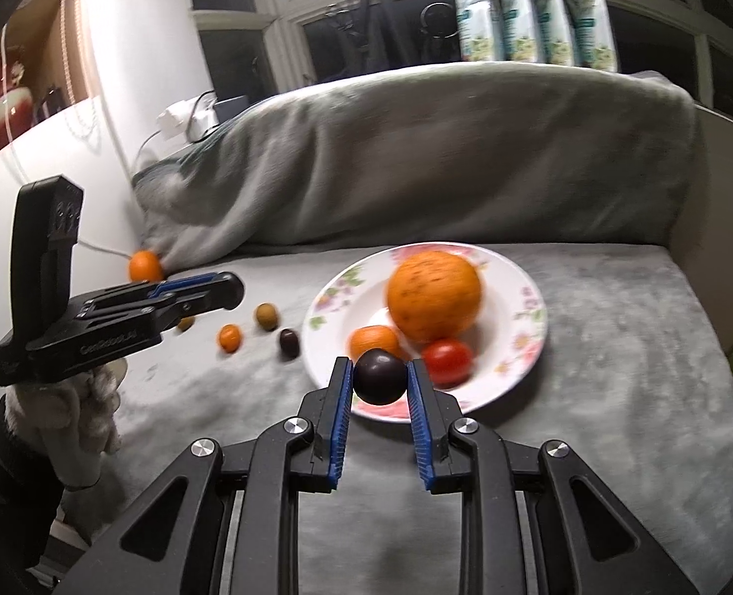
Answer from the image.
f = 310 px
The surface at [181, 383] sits 25.4 centimeters from the camera.
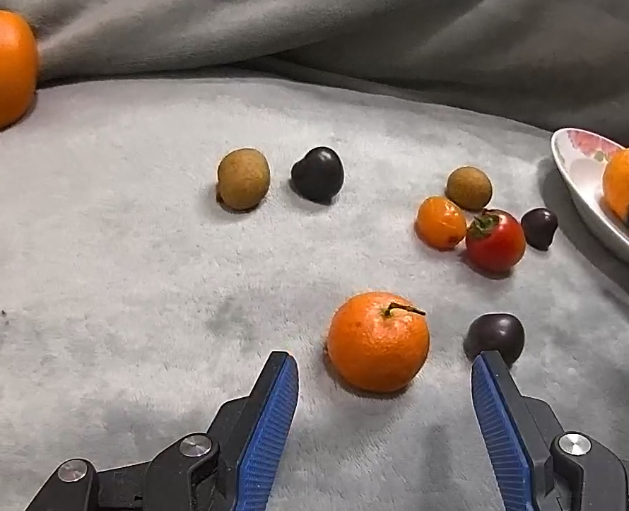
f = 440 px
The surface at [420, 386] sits 16.0 centimeters from the camera.
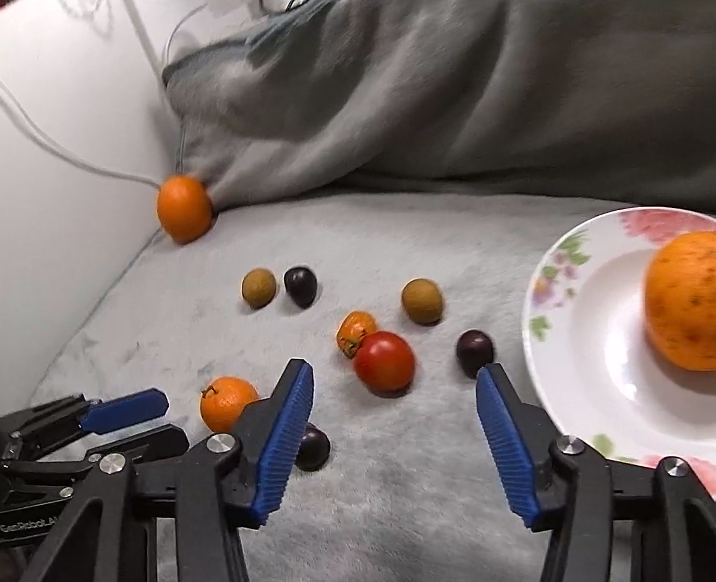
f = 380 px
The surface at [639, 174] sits 21.7 centimeters from the camera.
